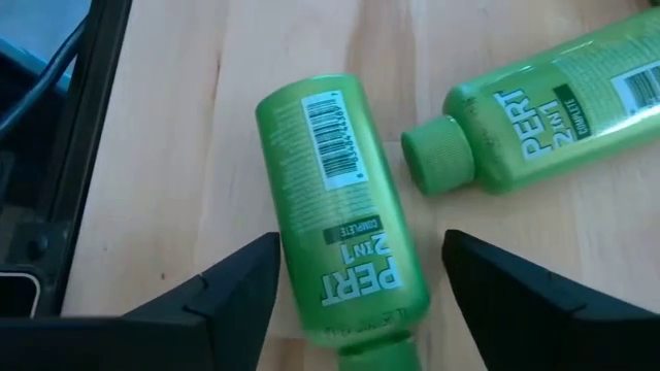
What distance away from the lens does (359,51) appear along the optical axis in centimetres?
13.5

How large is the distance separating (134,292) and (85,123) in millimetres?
77

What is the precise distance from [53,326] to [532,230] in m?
0.12

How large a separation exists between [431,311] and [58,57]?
0.19 m

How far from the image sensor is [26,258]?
4.83 inches

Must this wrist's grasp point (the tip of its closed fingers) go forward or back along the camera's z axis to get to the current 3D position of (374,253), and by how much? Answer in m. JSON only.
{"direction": "back", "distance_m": 0.022}

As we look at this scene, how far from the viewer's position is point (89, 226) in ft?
0.43

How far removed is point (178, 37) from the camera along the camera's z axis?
14.9 centimetres

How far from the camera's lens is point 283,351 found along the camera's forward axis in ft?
0.36

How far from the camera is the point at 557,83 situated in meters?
0.09

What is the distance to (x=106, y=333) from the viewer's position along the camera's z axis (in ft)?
0.11

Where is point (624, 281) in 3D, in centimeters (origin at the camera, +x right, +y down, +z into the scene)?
(8.8, 3.0, 10.1)

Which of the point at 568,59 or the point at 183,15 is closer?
the point at 568,59

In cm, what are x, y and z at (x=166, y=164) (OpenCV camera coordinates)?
(-6.8, -0.8, 13.3)

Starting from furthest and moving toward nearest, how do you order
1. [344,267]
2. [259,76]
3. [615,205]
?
[259,76] → [615,205] → [344,267]

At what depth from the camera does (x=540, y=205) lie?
0.11m

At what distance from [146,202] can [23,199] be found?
0.05 m

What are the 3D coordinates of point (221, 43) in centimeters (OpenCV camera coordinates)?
(-5.1, -6.2, 14.5)

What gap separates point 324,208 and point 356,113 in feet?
0.10

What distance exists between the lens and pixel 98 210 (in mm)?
132

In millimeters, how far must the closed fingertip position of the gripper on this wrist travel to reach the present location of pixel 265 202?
42

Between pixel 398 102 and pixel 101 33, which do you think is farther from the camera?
pixel 101 33

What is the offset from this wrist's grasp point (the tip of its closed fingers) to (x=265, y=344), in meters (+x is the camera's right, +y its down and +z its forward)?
(-0.035, 0.035, 0.002)

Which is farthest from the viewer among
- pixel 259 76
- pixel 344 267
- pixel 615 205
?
pixel 259 76

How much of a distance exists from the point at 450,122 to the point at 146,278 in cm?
11.9

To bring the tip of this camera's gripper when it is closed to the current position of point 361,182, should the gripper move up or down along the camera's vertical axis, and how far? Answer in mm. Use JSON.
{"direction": "up", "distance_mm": 19}

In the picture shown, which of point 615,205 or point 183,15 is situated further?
point 183,15
